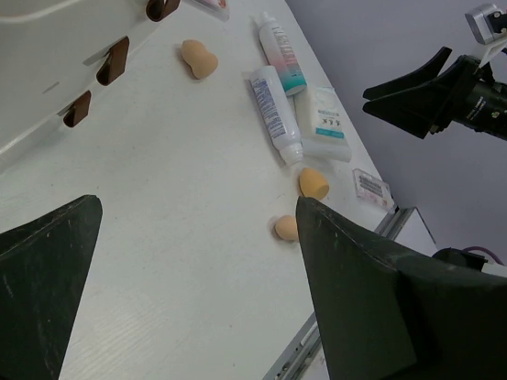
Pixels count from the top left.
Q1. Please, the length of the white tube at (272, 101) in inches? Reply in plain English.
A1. From one end to the other, the white tube at (272, 101) is roughly 6.1 in.

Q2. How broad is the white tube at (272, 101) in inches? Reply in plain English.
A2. For the white tube at (272, 101), the width is 1.7 in.

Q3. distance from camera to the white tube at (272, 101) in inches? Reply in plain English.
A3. The camera depth at the white tube at (272, 101) is 21.6 in.

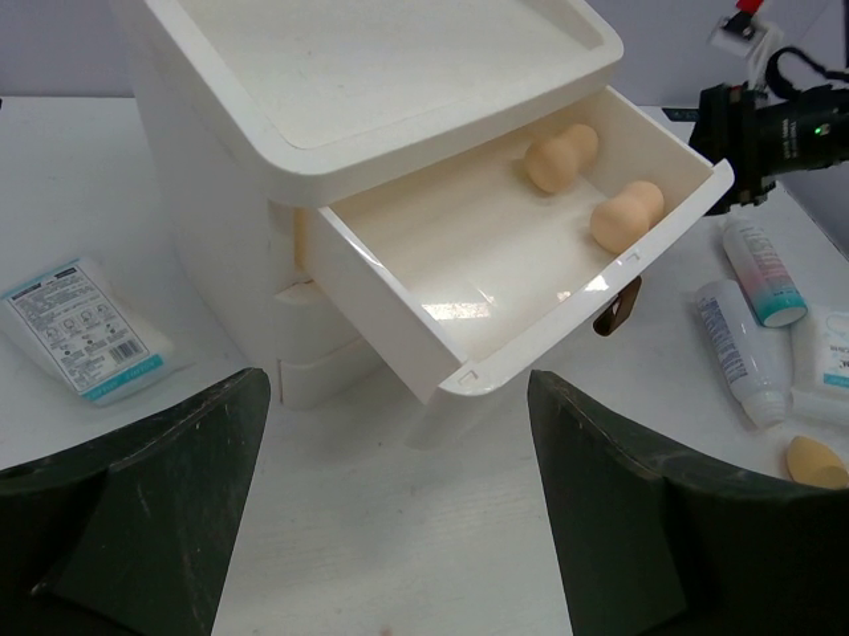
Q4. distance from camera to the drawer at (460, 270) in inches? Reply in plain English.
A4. The camera depth at the drawer at (460, 270) is 12.9 in.

